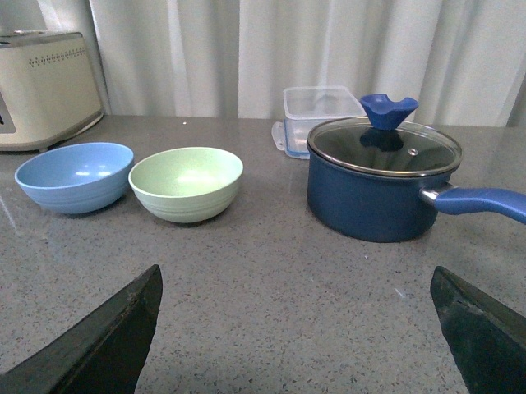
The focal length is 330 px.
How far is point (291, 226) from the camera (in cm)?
38.6
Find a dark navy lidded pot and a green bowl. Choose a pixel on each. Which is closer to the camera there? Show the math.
Dark navy lidded pot: at (383, 176), depth ≈ 31.1 cm
Green bowl: at (186, 183), depth ≈ 44.8 cm
Compare the depths: 31.1 < 44.8
Closer to the camera: dark navy lidded pot
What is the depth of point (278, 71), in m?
0.71
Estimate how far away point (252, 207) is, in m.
0.42
